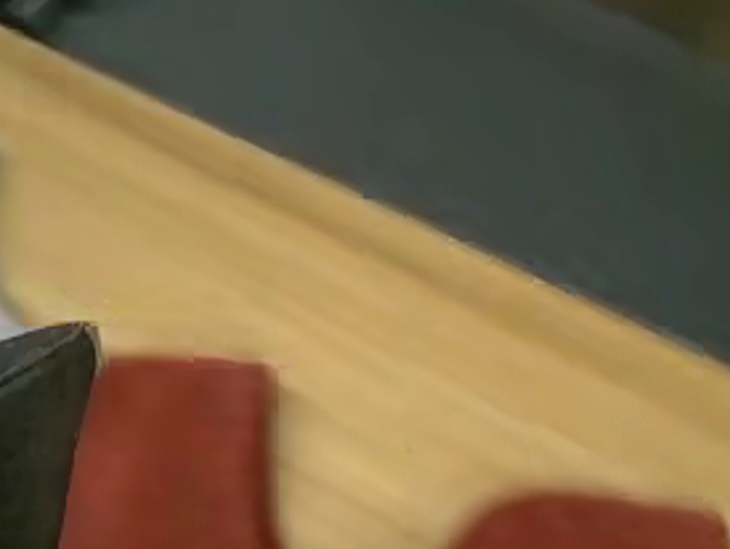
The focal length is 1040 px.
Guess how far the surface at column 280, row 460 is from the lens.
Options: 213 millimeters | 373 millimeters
213 millimeters
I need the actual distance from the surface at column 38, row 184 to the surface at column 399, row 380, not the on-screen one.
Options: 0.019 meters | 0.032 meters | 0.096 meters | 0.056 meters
0.096 meters
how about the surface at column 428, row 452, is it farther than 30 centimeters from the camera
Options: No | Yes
No
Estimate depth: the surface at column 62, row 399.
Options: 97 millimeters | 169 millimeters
97 millimeters
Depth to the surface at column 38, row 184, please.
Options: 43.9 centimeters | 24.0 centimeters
24.0 centimeters
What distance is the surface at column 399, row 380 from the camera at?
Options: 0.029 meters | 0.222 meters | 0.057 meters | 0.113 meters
0.222 meters
